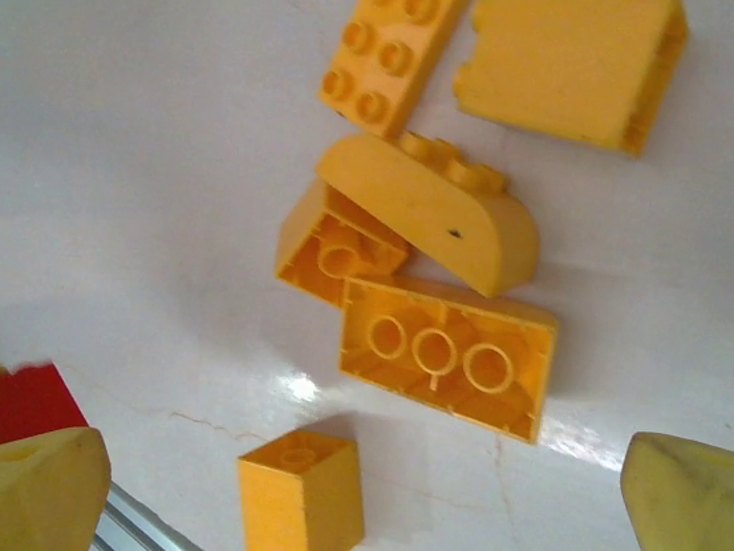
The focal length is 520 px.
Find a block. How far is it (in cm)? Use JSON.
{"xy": [300, 481], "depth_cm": 17.0}
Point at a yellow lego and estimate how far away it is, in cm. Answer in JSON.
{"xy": [575, 60], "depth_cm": 10.8}
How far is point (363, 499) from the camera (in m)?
0.196
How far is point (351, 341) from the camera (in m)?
0.164
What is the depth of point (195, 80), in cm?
22.8
